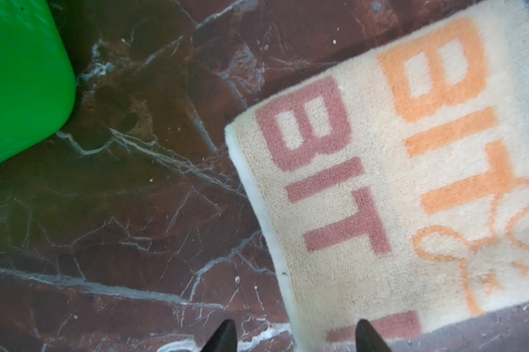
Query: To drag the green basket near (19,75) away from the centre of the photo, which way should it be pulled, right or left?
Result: Left
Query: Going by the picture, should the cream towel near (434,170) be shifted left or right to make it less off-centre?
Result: Left
